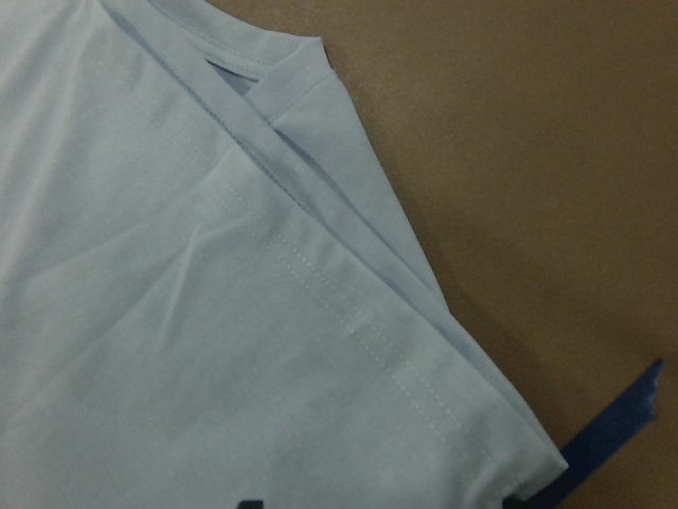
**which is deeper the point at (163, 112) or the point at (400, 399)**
The point at (163, 112).

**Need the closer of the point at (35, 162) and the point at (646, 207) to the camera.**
The point at (646, 207).

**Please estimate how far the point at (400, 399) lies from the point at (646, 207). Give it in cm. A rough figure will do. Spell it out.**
Ten centimetres.

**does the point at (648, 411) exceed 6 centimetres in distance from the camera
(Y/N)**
Y.

